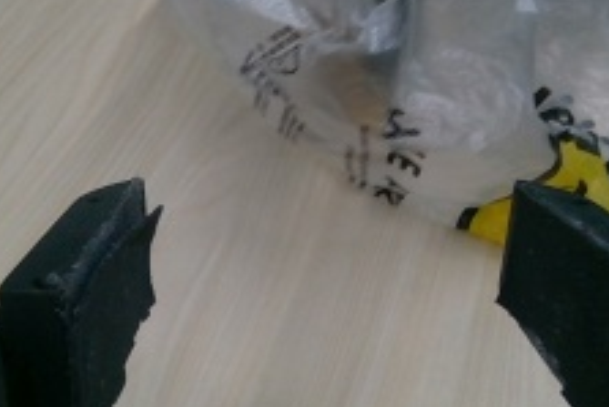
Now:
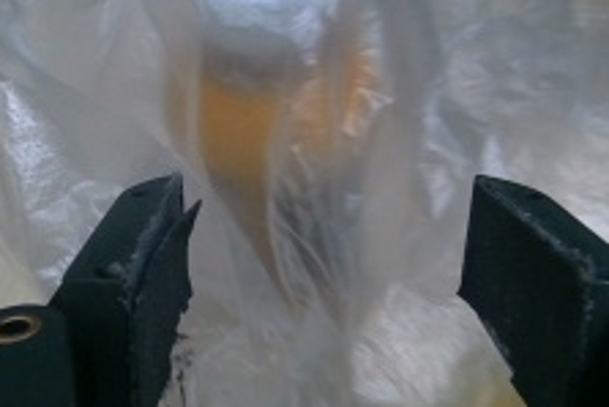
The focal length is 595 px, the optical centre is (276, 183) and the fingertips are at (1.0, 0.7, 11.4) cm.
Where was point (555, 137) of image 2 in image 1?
[583, 35]
